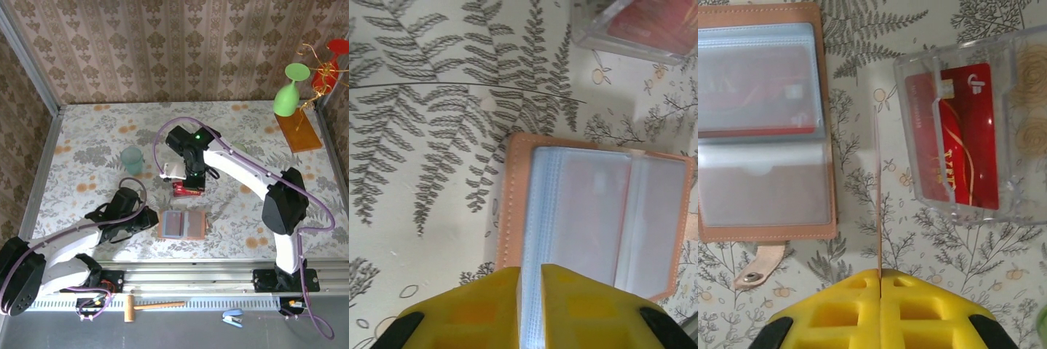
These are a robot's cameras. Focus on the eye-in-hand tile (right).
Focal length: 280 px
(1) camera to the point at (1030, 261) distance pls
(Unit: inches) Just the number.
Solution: 9.3
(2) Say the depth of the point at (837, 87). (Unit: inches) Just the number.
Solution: 7.5
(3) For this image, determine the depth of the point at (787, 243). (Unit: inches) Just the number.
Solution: 9.2
